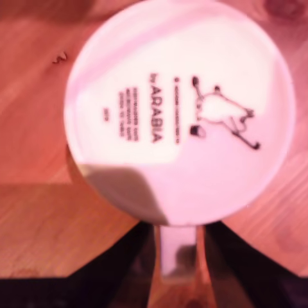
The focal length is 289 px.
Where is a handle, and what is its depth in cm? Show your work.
Location: (177, 254)
Opposite edges: (161, 254), (195, 254)
Apparent size = 195 - 161 = 34 px
Physical size ≈ 1.3 cm
Depth = focal length · physical size / apparent size = 289 · 1.3 / 34 = 11.0 cm
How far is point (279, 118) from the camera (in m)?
0.09
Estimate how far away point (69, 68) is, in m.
0.17
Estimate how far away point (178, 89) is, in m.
0.09
